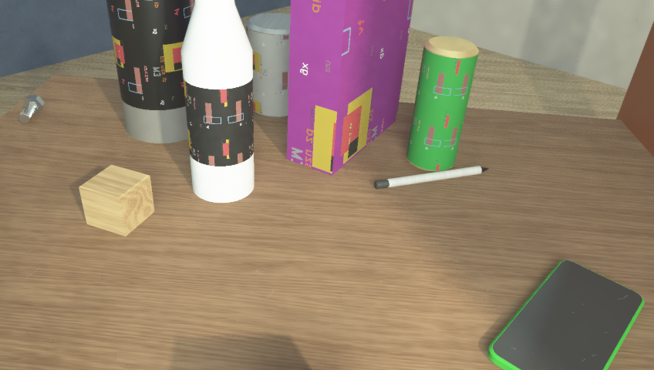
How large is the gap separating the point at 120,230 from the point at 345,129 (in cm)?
23.6

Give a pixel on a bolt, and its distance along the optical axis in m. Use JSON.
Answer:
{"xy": [31, 108], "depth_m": 0.630}

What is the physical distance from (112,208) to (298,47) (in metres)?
0.223

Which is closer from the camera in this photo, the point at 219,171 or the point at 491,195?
the point at 219,171

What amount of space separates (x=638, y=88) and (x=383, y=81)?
0.343m

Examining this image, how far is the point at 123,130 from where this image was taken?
627 millimetres

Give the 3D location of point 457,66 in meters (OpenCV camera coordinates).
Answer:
(0.124, -0.112, 0.522)

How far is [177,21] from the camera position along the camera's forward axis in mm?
548

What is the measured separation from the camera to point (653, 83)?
66.5cm

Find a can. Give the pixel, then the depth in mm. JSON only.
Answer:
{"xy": [441, 102], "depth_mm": 543}

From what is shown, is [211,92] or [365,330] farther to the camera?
[211,92]

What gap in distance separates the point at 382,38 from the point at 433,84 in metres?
0.078

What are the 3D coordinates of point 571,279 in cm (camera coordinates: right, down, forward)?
(19.8, 7.7, 44.7)

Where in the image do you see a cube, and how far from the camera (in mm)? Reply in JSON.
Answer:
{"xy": [117, 200], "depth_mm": 449}

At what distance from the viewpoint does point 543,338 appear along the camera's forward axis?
0.391m

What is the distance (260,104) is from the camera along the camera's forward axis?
66.7cm

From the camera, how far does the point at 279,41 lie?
62.0 cm

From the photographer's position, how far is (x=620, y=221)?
53.5cm

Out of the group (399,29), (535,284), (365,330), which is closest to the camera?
(365,330)

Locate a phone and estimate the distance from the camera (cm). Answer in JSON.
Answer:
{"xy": [568, 323], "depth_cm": 40.5}

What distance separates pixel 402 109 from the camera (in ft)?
2.372
